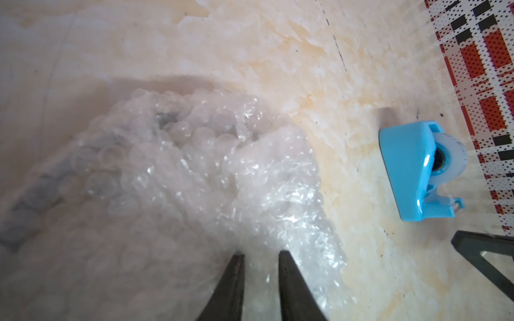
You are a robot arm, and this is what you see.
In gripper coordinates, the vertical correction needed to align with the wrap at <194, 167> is 0.047 m up.
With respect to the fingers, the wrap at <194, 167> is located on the left.
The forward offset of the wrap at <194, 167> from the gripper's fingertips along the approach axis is 1 centimeter.
